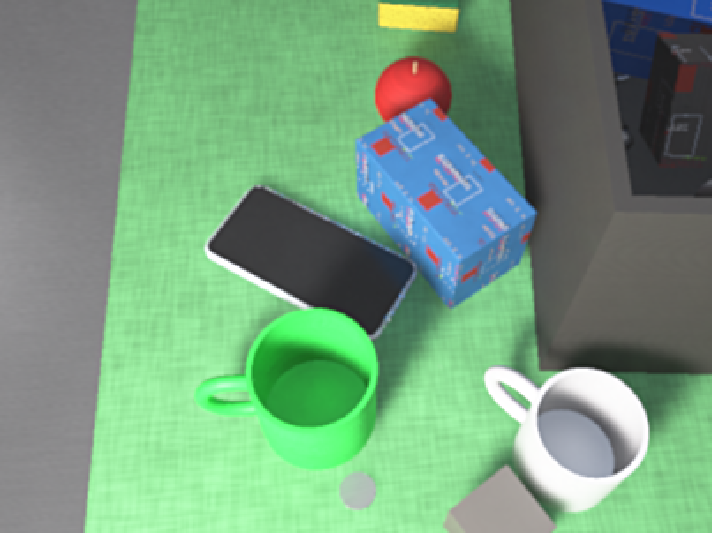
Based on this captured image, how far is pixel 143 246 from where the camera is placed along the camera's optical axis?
655 millimetres

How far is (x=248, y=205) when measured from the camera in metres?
0.66

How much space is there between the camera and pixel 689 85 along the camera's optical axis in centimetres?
60.4

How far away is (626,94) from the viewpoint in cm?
71.5

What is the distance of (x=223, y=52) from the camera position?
2.449 ft

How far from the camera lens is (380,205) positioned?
635 mm

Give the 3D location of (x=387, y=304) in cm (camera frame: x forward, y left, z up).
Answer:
(62.0, -2.3, -2.7)

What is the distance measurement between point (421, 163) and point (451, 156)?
0.02 m

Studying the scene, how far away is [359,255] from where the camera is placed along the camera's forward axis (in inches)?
25.17

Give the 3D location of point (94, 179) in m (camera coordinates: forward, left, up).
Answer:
(1.526, 0.470, 0.159)

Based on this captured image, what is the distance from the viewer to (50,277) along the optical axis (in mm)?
1434

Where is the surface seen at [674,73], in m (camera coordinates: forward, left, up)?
(0.609, -0.237, 0.144)

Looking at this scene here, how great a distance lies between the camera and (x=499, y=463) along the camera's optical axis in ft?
1.88
